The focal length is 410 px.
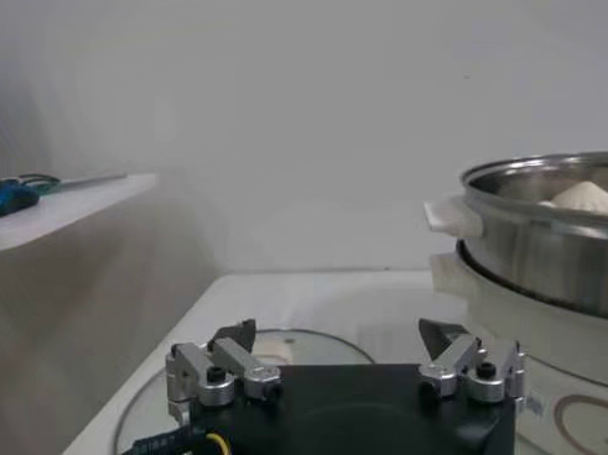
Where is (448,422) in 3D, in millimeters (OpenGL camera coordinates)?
(49, -65, -133)

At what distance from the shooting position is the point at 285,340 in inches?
21.23

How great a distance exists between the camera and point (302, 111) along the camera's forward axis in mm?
687

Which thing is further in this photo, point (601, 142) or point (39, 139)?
point (39, 139)

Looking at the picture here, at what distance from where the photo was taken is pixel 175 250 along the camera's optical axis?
797 mm

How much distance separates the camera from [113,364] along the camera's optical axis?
35.31 inches

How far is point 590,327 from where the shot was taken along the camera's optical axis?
0.27m

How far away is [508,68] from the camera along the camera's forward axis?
62.0 centimetres

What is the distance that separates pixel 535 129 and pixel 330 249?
1.300ft

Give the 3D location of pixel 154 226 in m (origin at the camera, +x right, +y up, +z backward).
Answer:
(-0.287, 0.001, -0.788)

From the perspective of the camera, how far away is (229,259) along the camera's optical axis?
2.578 ft

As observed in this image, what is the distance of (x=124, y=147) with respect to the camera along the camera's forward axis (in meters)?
0.75

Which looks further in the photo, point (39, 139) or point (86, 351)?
point (86, 351)

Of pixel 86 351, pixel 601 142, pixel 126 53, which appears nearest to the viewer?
pixel 601 142

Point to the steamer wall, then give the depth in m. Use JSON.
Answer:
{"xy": [598, 267], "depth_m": 0.259}

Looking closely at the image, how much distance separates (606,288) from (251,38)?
0.60 metres

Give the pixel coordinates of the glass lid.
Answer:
[290,346]

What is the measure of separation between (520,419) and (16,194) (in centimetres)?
56.4

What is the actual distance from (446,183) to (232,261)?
16.44 inches
